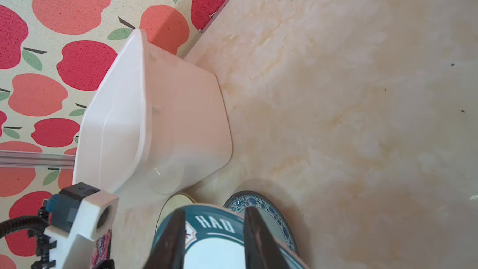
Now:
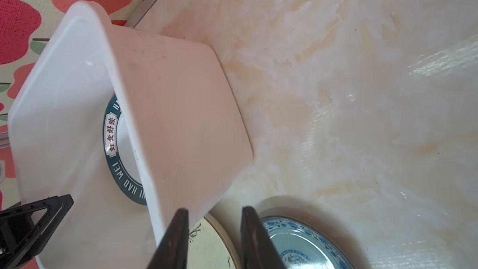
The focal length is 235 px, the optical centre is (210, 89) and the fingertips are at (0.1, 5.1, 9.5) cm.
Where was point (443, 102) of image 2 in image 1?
[340, 86]
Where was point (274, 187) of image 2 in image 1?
[244, 173]
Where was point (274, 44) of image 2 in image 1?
[250, 67]
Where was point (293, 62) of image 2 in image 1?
[260, 77]
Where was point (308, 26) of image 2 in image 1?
[268, 53]
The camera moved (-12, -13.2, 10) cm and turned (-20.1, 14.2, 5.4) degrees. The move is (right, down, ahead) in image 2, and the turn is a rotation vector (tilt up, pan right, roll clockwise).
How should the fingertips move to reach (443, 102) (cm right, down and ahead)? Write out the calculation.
Same point in image 1: (340, 86)
Lens distortion: small
Without the rotation = (340, 86) rotated by (20.1, -14.2, -5.4) degrees = (273, -6)
Parallax in x = 273 - 443 = -170 px
Pixels from centre = 273 - 210 = 63 px
Depth = (focal length * move right - pixels from centre * move ahead) / parallax = (235 * (-12) - 63 * 10) / (-170) = (-2820 - 630) / (-170) = -3450 / (-170) = 20.3 cm
Right of the camera = (x - centre x) * depth / focal length = (443 - 210) * 20.3 / 235 = 20.1 cm
Down from the camera = (y - centre y) * depth / focal length = (102 - 89) * 20.3 / 235 = 1.1 cm
Offset = (right, down, depth) - fingertips = (20.1, 1.1, 20.3) - (0.1, 5.1, 9.5) = (20.0, -4.0, 10.8) cm
Between the fingers? no
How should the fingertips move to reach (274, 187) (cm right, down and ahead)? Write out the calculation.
Same point in image 1: (244, 173)
Lens distortion: small
Without the rotation = (244, 173) rotated by (20.1, -14.2, -5.4) degrees = (188, 86)
Parallax in y = 86 - 187 = -101 px
Pixels from centre = 86 - 89 = -3 px
Depth = (focal length * move down - pixels from centre * move ahead) / parallax = (235 * (-13.2) - (-3) * 10) / (-101) = (-3102 - (-30)) / (-101) = -3072 / (-101) = 30.4 cm
Right of the camera ≈ 8.3 cm
Down from the camera ≈ 11.7 cm
Offset = (right, down, depth) - fingertips = (8.3, 11.7, 30.4) - (0.1, 5.1, 9.5) = (8.2, 6.6, 20.9) cm
Between the fingers? no
